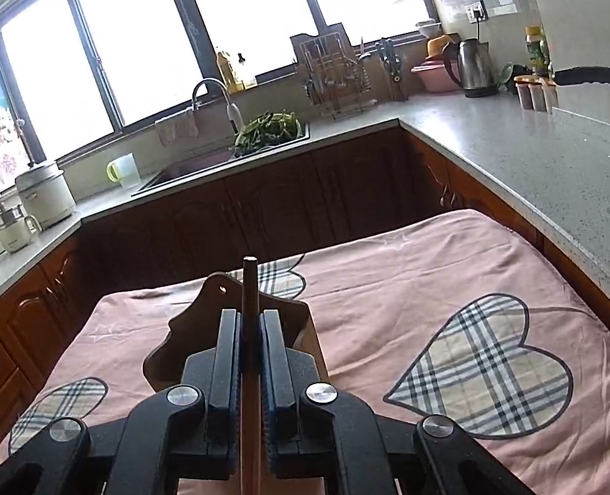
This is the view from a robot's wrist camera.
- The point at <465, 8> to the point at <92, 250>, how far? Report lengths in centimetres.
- It comes to 209.9 centimetres.
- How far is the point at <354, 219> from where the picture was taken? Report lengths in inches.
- 59.5 inches.
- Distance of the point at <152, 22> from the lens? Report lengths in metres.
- Around 1.811 metres.
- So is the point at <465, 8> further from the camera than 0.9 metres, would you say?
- Yes.
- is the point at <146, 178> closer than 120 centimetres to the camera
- No.
